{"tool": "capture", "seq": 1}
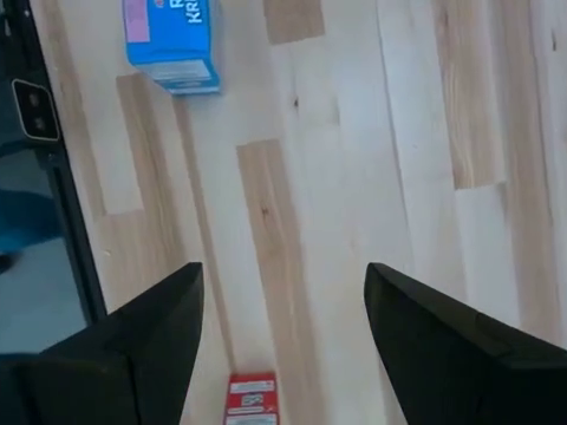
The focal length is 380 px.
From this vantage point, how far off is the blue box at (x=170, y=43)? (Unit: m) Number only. 0.193
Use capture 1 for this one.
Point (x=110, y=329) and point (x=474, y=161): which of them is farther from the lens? point (x=474, y=161)
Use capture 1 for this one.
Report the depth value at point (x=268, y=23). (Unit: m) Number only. 0.310
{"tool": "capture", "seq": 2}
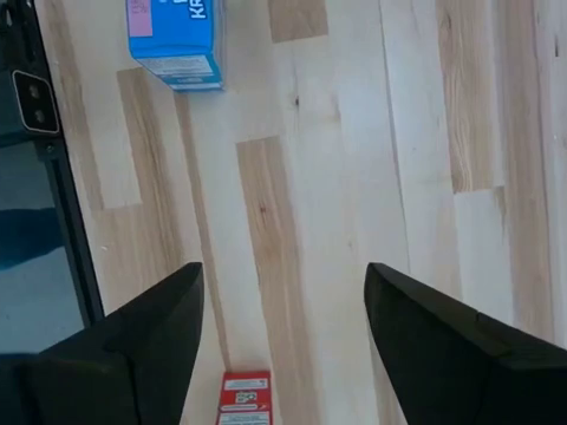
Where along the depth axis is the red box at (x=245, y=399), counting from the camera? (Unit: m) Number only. 0.303
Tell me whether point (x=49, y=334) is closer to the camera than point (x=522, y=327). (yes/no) No
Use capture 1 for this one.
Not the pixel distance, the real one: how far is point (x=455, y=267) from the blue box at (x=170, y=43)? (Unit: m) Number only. 0.293
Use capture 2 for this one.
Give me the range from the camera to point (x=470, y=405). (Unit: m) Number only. 0.065
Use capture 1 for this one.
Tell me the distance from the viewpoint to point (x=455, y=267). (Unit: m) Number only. 0.347
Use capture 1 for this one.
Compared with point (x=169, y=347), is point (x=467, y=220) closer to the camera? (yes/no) No
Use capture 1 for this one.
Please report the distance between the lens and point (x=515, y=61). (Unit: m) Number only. 0.328
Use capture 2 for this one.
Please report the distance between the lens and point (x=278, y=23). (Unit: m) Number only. 0.310
